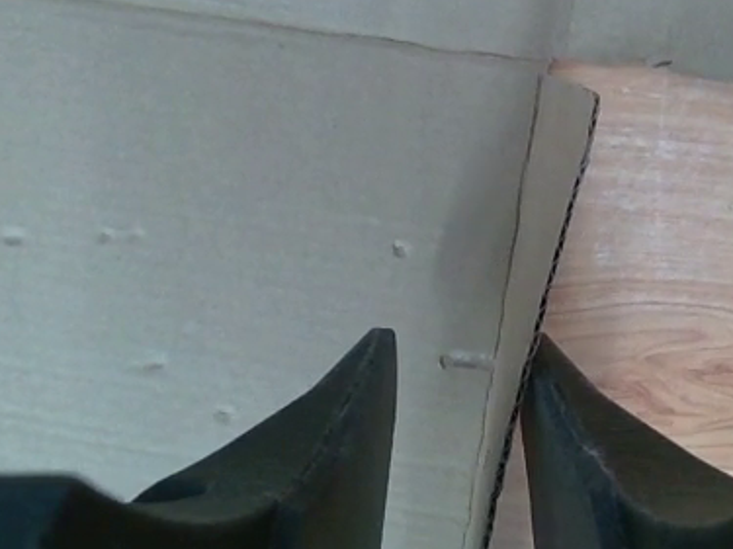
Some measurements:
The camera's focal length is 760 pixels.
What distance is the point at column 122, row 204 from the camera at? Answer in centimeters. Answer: 20.0 centimeters
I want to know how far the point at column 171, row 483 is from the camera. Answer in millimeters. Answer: 82 millimeters
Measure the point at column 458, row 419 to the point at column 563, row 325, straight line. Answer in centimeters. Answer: 4.0 centimeters
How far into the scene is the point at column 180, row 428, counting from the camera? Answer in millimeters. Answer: 226 millimeters
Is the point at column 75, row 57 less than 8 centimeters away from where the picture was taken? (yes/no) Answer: No
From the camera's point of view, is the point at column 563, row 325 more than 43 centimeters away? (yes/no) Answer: No
